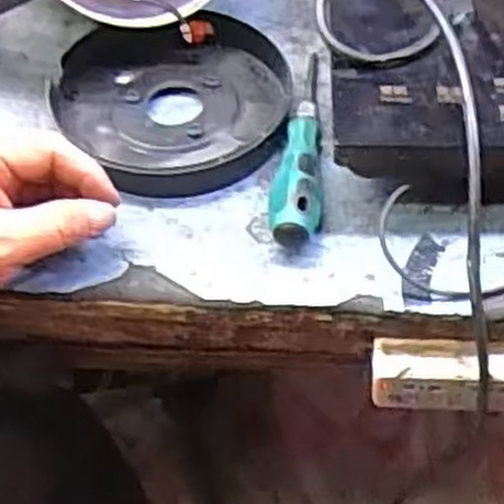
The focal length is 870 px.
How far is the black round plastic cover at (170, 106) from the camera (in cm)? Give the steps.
Edges: (48, 105), (292, 105)
Physical span ≈ 16.0 cm
Span in pixels = 292 - 48 = 244 px
Depth = focal length · physical span / span in pixels = 870 · 16.0 / 244 = 57.0 cm
